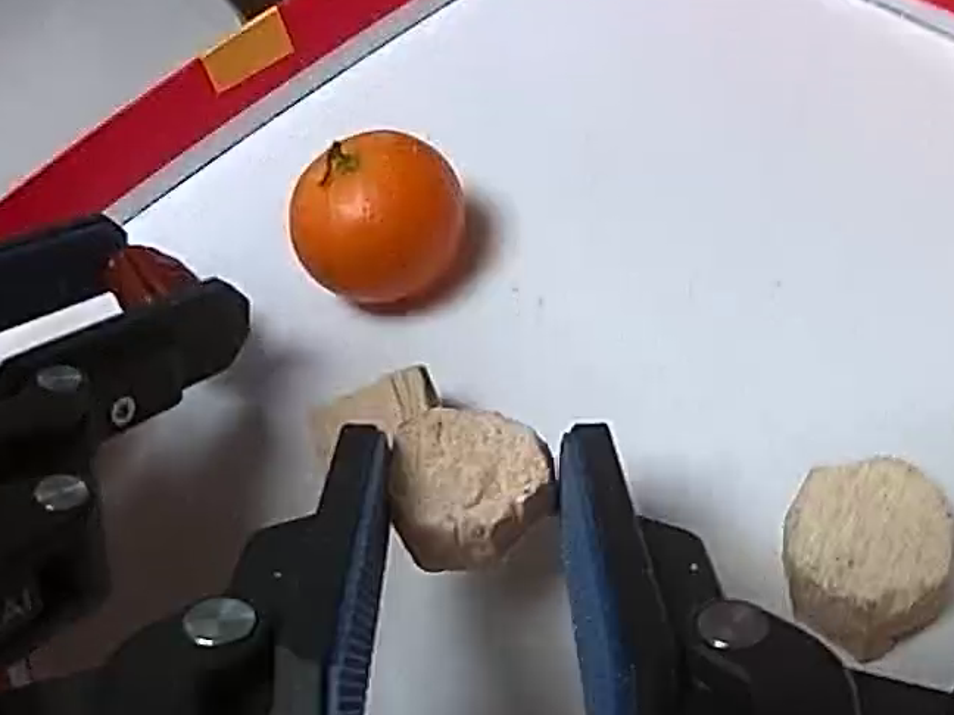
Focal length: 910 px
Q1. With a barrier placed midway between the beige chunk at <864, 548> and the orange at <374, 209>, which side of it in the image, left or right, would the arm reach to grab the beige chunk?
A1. Right.

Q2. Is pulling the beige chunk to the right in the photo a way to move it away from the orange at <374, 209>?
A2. Yes.

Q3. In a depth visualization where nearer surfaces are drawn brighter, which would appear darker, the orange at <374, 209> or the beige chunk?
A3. The orange.

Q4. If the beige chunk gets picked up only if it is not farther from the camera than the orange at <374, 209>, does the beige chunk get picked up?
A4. Yes.

